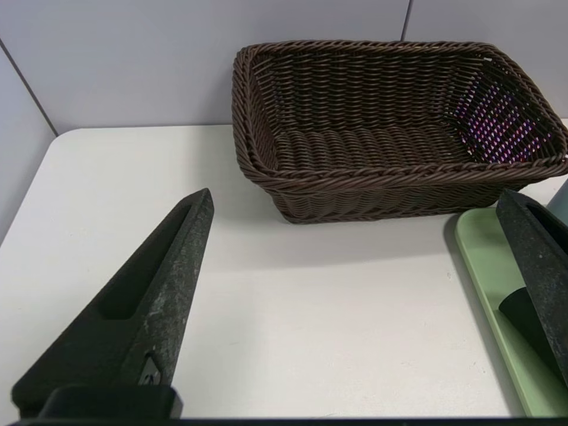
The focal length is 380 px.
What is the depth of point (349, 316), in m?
0.325
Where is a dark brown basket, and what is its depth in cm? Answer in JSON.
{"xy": [395, 125], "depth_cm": 47.3}
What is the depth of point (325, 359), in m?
0.301
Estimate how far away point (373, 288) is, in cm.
34.2
